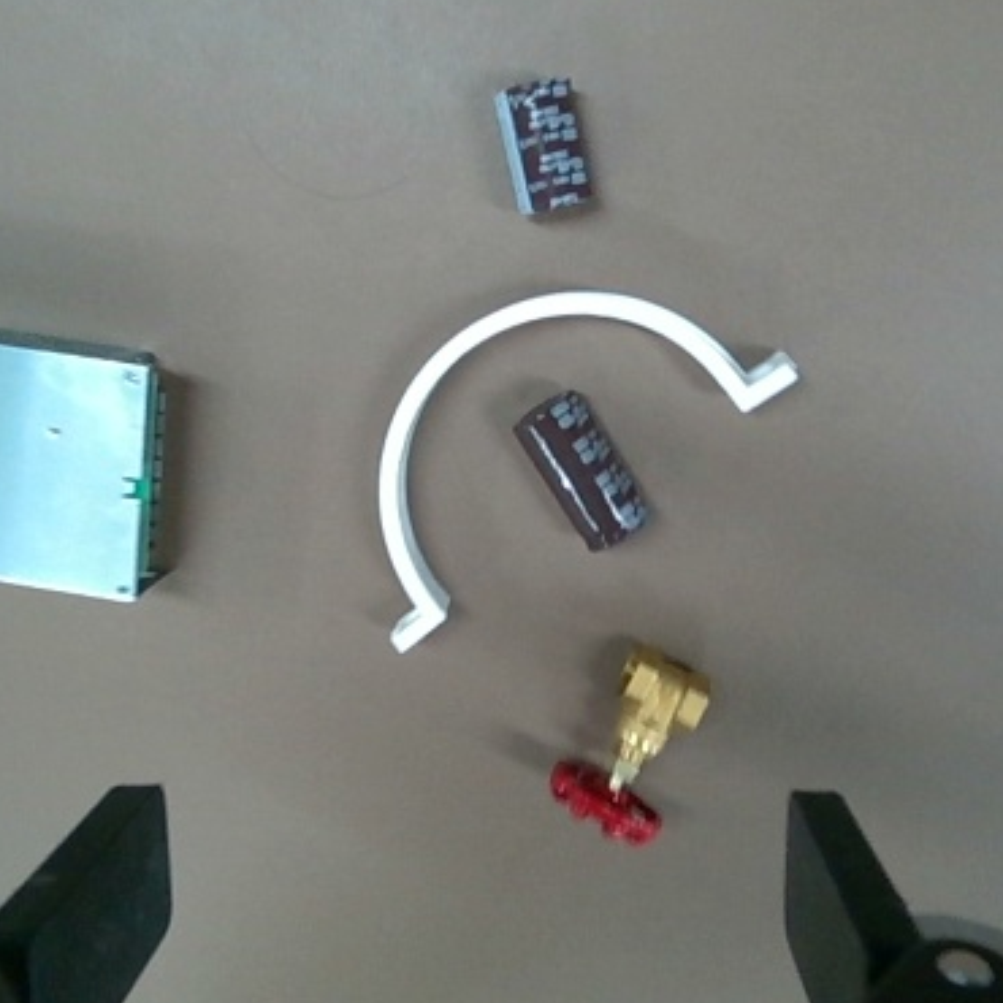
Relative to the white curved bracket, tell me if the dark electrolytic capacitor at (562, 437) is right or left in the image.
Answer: left
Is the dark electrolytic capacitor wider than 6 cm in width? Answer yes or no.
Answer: no
